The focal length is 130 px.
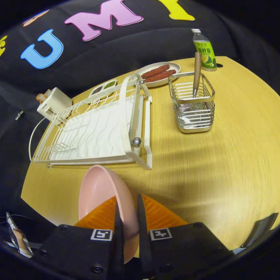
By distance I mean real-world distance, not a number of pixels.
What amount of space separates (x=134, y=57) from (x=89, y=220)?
2.450 feet

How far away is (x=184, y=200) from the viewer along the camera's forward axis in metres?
0.170

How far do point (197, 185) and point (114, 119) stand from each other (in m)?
0.296

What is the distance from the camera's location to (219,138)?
0.204 m

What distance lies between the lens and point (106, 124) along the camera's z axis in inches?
14.61

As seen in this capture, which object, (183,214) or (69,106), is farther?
(69,106)

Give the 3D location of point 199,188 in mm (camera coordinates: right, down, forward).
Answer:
(95, 85, 171)

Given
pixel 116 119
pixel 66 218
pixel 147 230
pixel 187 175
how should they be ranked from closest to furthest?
pixel 147 230, pixel 187 175, pixel 66 218, pixel 116 119

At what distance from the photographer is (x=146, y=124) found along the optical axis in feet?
0.954

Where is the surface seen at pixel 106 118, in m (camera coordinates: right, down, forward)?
(-0.104, -0.077, 0.387)

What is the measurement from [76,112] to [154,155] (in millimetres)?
466

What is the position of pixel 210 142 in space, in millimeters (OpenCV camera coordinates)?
(130, 5, 208)

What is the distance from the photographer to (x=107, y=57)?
538 millimetres

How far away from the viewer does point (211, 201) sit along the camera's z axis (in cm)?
14.8

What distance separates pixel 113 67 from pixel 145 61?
0.185m

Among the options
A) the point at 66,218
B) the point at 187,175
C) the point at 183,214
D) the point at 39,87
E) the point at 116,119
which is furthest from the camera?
the point at 39,87

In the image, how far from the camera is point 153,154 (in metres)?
0.246

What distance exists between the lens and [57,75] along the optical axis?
579mm

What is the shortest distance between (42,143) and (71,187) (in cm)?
23.6

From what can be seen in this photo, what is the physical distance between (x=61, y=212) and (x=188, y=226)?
1.134 ft

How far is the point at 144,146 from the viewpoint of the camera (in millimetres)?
259

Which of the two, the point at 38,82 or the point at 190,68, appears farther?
the point at 38,82

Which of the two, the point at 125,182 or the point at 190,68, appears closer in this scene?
the point at 125,182
